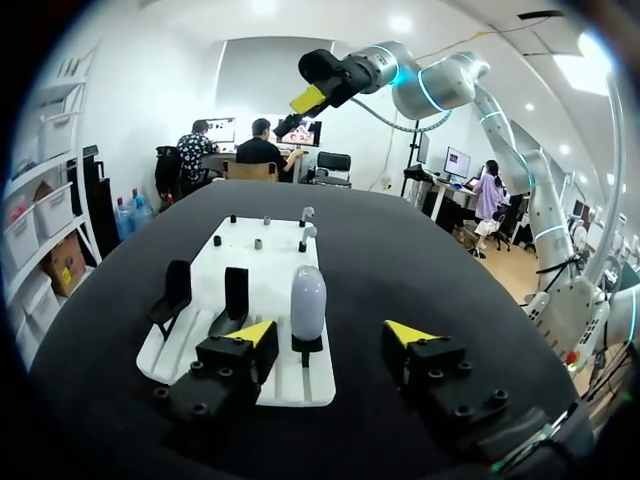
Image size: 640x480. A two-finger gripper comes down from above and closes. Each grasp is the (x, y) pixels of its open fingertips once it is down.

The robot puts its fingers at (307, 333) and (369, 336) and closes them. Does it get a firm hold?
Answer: No

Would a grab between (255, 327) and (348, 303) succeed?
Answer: Yes

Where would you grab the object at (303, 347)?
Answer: [[274, 315], [336, 316]]

